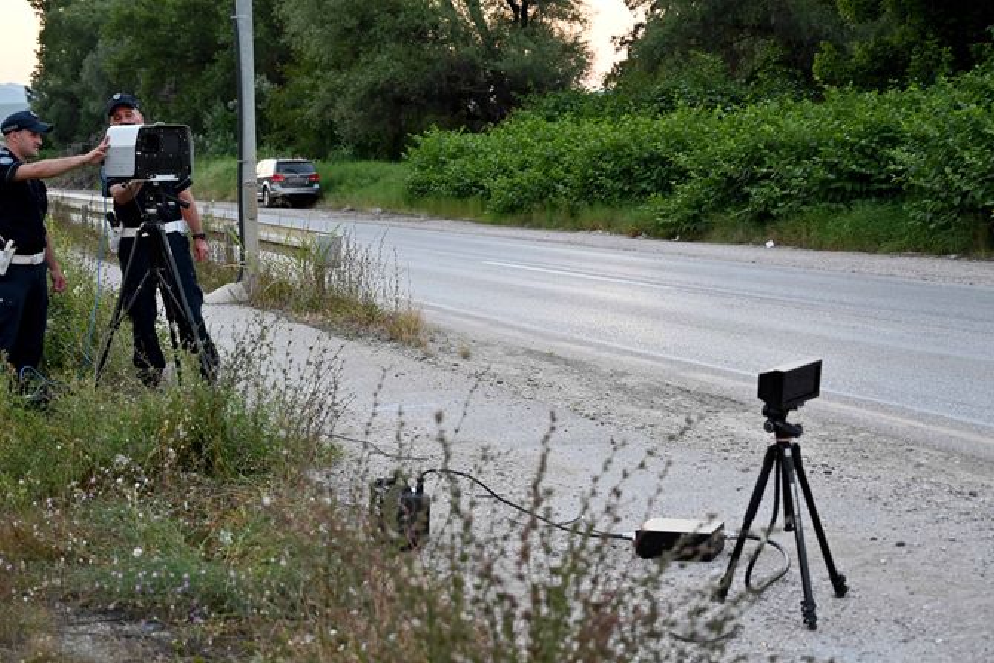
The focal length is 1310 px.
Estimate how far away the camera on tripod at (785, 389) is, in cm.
460.5
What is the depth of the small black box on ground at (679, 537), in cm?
523.0
